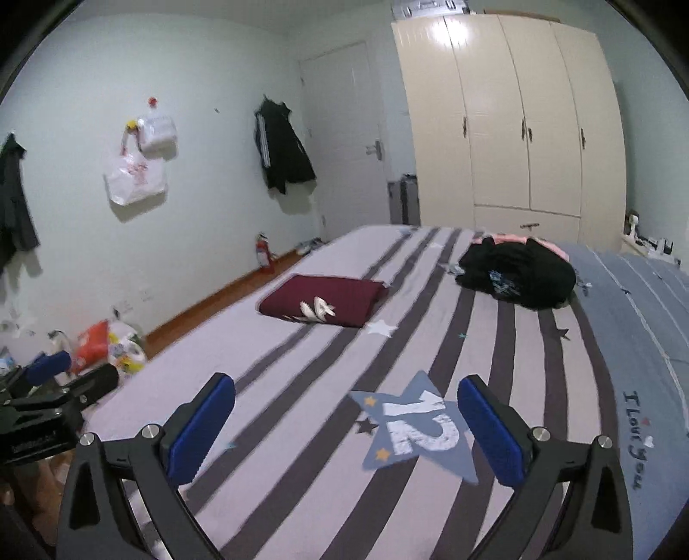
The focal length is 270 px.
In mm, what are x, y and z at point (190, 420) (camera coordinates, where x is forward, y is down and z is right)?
(71, 40, -51)

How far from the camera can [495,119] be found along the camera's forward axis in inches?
47.85

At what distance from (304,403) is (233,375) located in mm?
174

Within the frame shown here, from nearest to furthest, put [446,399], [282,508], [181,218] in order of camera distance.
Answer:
1. [282,508]
2. [446,399]
3. [181,218]

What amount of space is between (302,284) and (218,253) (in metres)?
1.54

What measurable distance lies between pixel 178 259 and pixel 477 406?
2.01m

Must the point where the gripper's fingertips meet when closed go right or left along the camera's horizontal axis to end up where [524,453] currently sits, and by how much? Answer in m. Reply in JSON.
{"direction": "right", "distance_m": 0.052}

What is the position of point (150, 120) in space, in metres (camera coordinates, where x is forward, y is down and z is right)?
(1.074, -1.151, -1.254)

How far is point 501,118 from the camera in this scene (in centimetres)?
118.8

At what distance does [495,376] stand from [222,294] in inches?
81.28

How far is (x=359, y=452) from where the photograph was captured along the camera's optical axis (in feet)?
0.99

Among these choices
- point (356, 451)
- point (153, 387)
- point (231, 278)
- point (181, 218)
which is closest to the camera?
point (356, 451)

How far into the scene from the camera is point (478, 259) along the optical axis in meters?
0.62

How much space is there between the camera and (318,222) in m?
2.90

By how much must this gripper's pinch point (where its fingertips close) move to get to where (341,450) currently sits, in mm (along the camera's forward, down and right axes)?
(179, 160, -6)

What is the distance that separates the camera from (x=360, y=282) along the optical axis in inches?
27.21

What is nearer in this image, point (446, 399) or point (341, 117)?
point (446, 399)

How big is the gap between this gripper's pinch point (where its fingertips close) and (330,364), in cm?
35.0

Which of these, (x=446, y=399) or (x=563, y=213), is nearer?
(x=446, y=399)

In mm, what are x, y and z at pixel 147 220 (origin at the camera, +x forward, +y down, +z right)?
(1361, -522, -1310)

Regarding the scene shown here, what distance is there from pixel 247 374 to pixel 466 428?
1.273 feet

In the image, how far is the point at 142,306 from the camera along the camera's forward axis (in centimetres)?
142.6

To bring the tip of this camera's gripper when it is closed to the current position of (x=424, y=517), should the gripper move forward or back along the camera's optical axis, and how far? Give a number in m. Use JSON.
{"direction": "forward", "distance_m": 0.076}

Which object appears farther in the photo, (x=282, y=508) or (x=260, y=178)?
(x=260, y=178)

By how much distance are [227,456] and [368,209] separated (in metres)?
2.53

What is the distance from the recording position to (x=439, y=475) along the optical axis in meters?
0.25

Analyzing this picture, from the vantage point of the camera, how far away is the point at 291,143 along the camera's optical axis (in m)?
2.17
